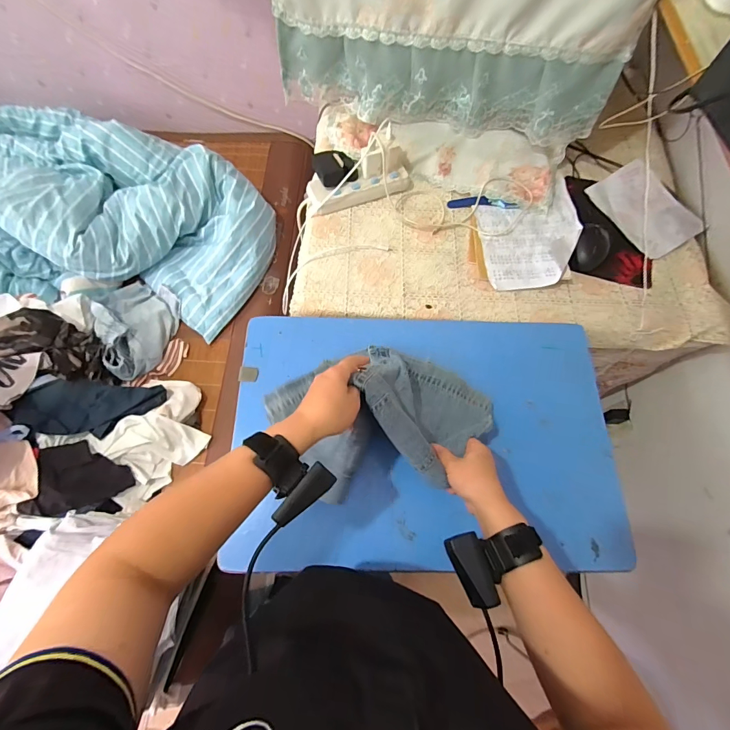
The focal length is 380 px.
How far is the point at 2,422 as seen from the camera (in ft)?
2.61

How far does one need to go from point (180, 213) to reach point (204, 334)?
1.045 ft

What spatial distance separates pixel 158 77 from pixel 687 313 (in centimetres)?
153.3

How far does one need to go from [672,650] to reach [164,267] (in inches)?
61.59

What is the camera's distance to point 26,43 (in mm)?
1078

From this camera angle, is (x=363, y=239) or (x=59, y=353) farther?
(x=59, y=353)

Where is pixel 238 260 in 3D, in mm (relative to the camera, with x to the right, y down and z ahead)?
(-345, -285, 1024)

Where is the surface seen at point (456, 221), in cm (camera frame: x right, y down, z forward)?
(19.1, -29.9, 78.2)

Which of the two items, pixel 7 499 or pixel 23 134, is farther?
pixel 23 134

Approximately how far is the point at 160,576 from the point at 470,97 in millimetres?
909

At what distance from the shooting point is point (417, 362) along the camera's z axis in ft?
2.04

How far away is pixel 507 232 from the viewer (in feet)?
2.52

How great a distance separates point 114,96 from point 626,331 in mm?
1604

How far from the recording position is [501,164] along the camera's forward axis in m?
0.81

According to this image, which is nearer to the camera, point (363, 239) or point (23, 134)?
point (363, 239)

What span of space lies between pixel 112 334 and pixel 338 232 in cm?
61.1

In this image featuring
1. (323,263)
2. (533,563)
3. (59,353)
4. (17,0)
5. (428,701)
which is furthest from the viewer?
(17,0)

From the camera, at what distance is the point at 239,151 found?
127.8cm

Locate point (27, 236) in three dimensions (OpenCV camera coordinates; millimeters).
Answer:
(-780, -297, 869)

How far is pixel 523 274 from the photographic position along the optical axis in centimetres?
73.8

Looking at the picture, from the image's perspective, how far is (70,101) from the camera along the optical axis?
4.050ft

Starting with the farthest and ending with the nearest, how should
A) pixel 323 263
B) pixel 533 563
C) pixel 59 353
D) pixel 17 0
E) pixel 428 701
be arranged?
1. pixel 17 0
2. pixel 59 353
3. pixel 323 263
4. pixel 533 563
5. pixel 428 701

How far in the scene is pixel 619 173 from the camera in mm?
832
